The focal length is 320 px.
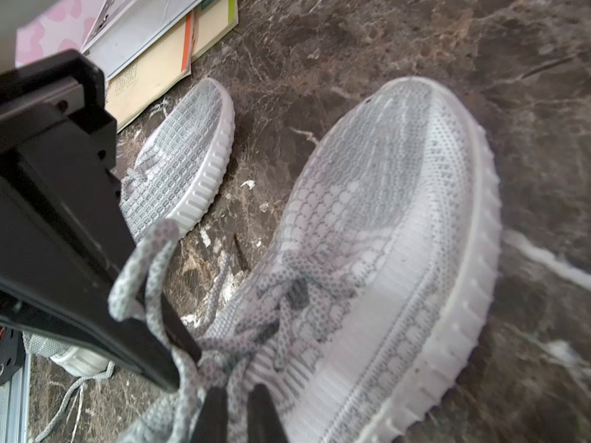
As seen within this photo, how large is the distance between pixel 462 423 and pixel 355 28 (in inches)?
8.63

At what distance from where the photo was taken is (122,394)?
226 mm

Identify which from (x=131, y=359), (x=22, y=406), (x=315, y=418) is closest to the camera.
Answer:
(x=131, y=359)

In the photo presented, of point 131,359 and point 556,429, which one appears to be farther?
point 556,429

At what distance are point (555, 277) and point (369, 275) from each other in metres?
0.070

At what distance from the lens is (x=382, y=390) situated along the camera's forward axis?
116 millimetres

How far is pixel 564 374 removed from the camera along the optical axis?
5.19 inches

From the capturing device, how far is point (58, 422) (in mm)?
251

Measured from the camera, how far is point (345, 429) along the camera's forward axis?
113 mm

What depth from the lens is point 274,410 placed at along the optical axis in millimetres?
82

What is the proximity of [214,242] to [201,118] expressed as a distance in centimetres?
9.3

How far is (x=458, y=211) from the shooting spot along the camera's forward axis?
12.9 cm

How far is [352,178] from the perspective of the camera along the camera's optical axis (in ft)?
0.509

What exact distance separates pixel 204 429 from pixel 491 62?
7.81 inches

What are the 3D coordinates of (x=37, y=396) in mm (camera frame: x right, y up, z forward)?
(-264, -169, 280)

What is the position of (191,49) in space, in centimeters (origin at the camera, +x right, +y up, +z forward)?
(-11.2, 17.2, 32.6)

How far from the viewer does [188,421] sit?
3.68 inches

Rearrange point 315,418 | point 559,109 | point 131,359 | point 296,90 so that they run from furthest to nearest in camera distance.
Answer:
1. point 296,90
2. point 559,109
3. point 315,418
4. point 131,359

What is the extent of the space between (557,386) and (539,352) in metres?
0.011

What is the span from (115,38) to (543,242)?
43.8cm

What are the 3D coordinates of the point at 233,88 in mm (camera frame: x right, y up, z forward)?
(-57, 111, 280)

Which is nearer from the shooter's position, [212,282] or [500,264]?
[500,264]

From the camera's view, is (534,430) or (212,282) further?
(212,282)
